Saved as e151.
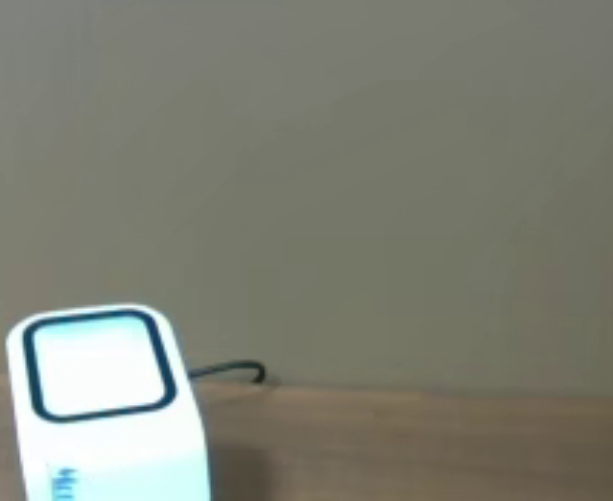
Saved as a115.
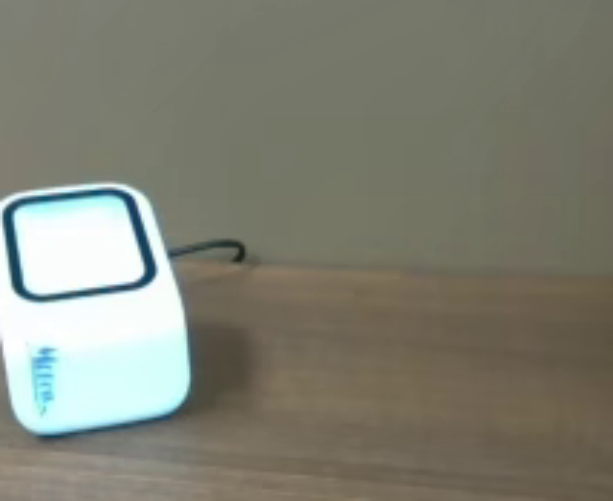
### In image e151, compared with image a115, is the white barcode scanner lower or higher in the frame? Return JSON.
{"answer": "lower"}

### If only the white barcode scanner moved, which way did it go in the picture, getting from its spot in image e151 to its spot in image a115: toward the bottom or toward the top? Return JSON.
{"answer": "toward the top"}

